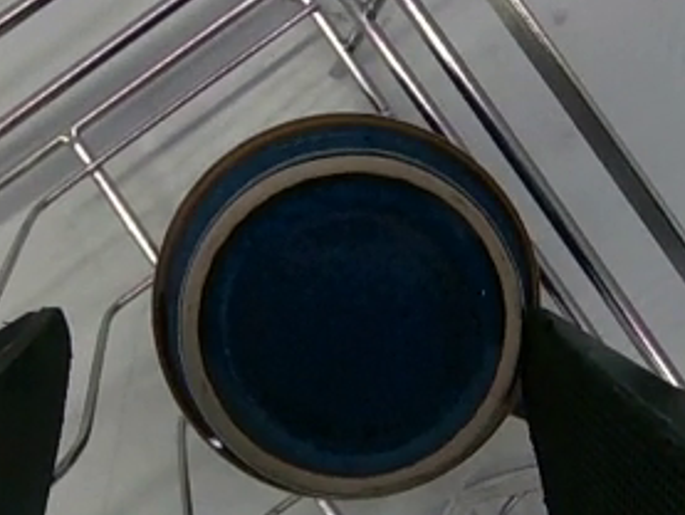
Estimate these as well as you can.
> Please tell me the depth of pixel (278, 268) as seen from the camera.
around 13.9 cm
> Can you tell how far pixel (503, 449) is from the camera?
around 24.6 cm
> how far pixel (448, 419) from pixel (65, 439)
around 14.1 cm
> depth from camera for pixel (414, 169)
around 13.6 cm
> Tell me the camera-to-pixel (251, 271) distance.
around 13.8 cm
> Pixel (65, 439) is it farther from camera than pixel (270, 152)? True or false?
true
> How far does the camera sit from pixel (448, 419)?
around 14.5 cm
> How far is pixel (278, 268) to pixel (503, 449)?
around 12.6 cm
